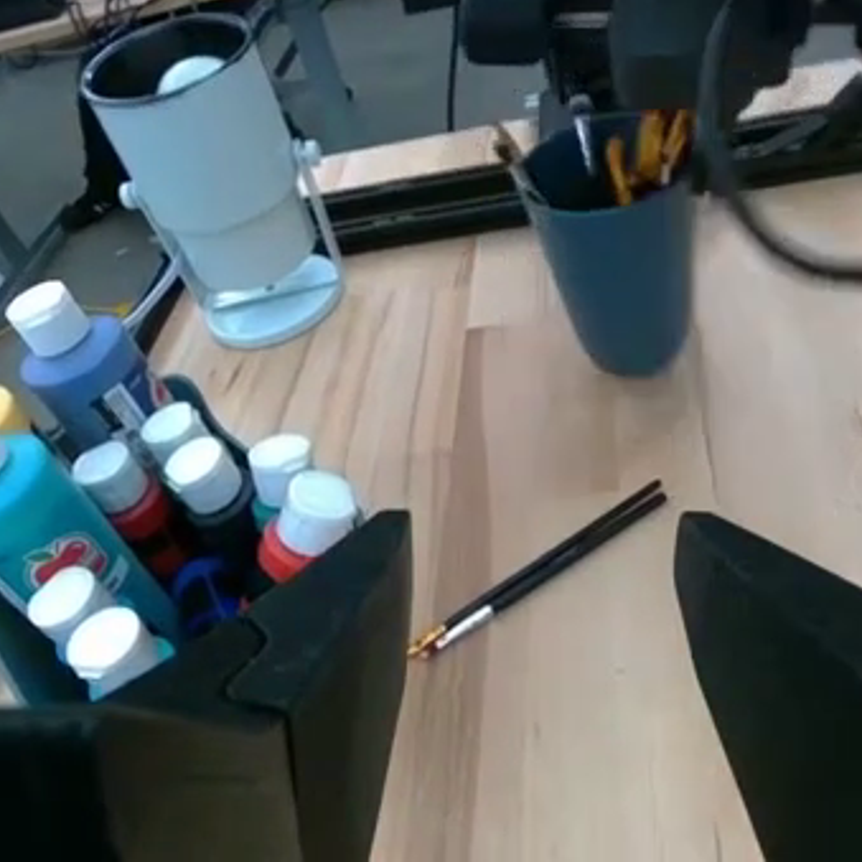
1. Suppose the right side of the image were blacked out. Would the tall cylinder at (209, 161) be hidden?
no
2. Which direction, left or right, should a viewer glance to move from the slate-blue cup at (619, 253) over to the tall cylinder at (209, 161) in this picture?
left
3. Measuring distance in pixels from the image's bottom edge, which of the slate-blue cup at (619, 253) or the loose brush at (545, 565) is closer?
the loose brush
